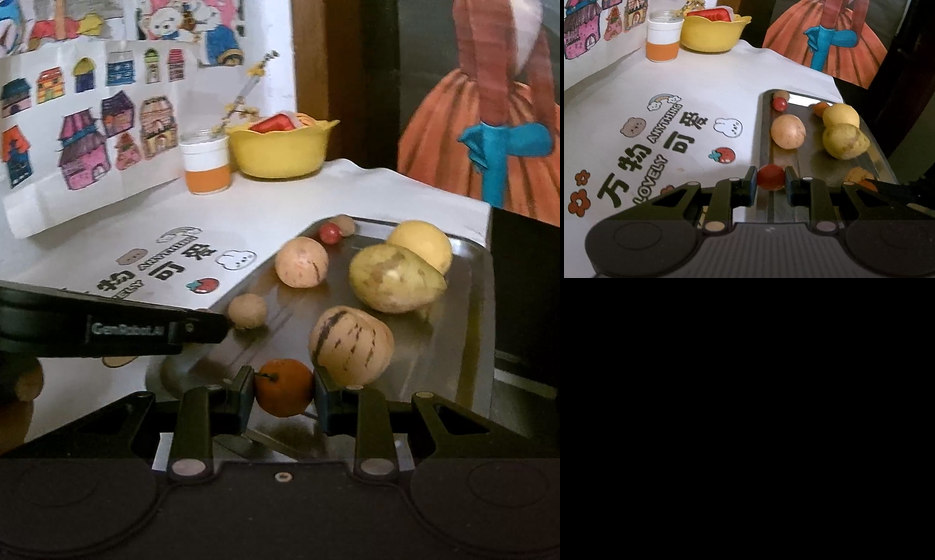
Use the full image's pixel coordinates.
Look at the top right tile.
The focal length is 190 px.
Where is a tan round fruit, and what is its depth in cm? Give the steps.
Position in the image: (788, 131)
Endpoints: (770, 131), (806, 131)
Span in pixels = 806 - 770 = 36 px
Real span ≈ 4.7 cm
Distance from the camera = focal length * real span / span in pixels = 190 * 4.7 / 36 = 24.8 cm
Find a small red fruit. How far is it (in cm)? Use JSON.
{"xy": [780, 104], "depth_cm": 31.8}
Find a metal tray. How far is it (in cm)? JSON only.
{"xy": [811, 154], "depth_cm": 26.0}
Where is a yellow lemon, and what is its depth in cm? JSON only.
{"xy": [841, 115], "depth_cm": 27.5}
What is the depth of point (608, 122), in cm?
18.8
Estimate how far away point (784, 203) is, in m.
0.187
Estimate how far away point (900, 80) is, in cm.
82.2
